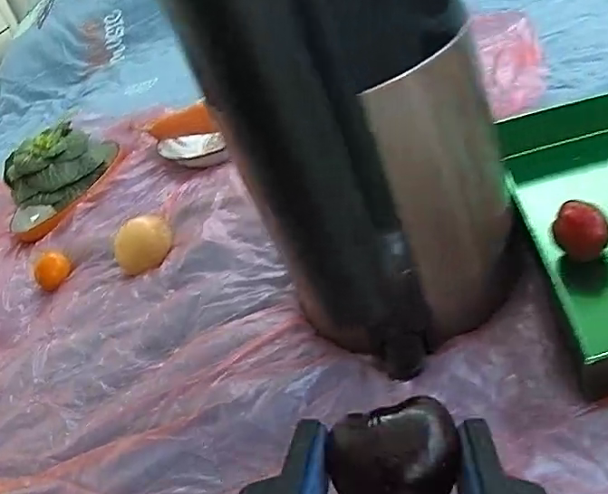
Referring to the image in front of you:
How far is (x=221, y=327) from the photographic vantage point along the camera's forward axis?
14.34 inches

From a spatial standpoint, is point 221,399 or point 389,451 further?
point 221,399

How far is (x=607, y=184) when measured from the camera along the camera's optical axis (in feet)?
1.080

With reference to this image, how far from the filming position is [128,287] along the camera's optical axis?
0.443 metres

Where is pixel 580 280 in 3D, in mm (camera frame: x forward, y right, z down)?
(283, 153, 17)

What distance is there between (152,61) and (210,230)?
2.299 feet

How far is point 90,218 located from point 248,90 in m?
0.457

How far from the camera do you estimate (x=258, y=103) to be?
152 mm

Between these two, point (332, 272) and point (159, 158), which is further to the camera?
point (159, 158)

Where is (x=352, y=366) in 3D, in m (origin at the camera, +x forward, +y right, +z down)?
(0.292, 0.025, 0.064)

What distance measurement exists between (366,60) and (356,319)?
0.322 ft

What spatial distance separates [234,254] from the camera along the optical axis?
1.334 feet

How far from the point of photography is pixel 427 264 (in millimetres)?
265

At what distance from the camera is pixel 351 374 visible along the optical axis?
288 mm

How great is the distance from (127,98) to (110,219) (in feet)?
1.334

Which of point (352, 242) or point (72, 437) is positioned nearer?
point (352, 242)

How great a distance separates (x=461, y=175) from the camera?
0.250 metres
